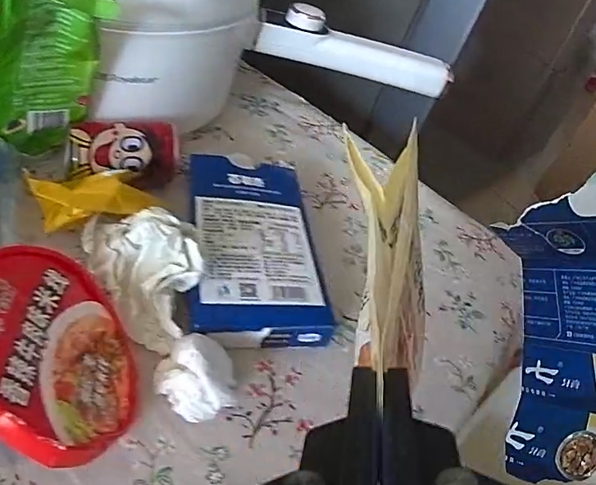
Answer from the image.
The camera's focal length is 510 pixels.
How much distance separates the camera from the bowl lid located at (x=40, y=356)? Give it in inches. Estimated at 8.6 inches.
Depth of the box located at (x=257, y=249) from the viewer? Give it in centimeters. It's roughly 33.8 centimeters from the lens.
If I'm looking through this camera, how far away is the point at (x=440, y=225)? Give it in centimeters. Roughly 45.6 centimeters.
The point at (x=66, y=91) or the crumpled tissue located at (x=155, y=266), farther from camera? It would be the point at (x=66, y=91).
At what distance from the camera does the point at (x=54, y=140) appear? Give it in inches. The point at (x=54, y=140) sits about 14.2 inches away.
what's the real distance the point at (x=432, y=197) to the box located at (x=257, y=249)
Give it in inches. roughly 8.8 inches
